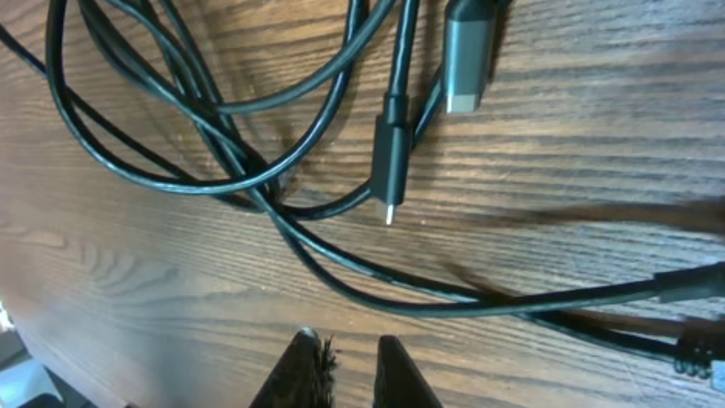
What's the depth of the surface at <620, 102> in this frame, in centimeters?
10.9
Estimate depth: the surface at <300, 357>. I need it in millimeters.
83
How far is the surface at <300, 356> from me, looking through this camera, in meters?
0.084
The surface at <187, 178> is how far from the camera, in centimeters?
23.5
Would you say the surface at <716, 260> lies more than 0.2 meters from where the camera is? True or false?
false
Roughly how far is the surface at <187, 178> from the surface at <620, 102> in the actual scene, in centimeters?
18.8
